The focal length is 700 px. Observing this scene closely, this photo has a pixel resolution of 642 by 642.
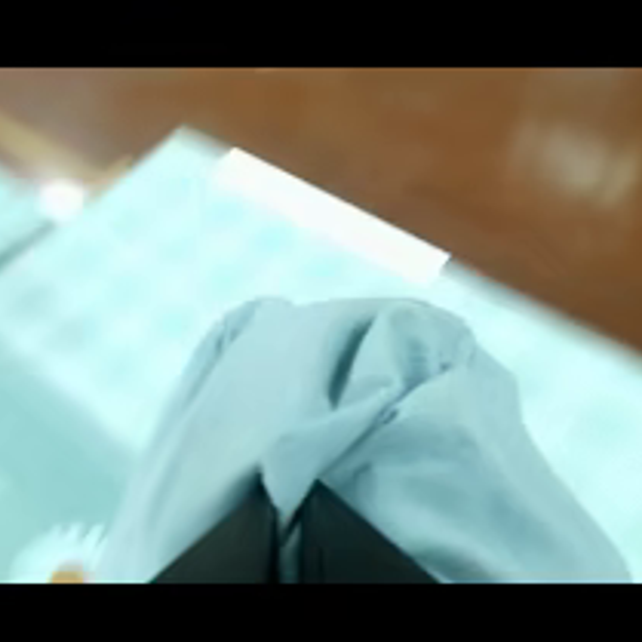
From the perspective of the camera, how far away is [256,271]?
0.741m

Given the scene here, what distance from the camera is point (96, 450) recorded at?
0.649m

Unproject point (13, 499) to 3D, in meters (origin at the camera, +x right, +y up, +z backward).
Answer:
(-0.286, -0.166, -0.634)

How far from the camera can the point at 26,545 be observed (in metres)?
0.607

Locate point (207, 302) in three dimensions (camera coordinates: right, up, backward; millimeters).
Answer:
(-118, 19, -728)

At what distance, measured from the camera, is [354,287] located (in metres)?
0.713

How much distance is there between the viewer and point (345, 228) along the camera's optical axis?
0.761 meters

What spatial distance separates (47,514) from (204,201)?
38.3cm

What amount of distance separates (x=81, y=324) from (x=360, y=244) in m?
0.307

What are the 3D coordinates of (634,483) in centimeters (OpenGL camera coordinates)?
(24.4, -12.8, -55.8)

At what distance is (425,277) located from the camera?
708mm

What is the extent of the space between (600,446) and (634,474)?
0.032 metres

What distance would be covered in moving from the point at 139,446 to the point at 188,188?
325 millimetres

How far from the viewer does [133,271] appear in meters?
0.764

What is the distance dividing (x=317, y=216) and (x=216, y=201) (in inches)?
4.79

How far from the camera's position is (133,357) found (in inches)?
27.62

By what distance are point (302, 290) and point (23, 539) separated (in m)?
0.354

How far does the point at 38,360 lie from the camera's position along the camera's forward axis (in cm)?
71.8
